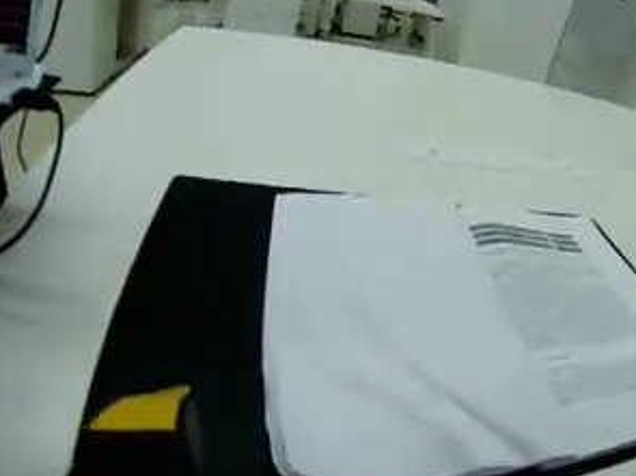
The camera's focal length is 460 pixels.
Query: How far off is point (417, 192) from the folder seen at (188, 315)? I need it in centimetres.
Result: 29.1 centimetres.
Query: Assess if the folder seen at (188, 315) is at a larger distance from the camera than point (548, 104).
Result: No.
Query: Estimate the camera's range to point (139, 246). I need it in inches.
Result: 14.1 inches.
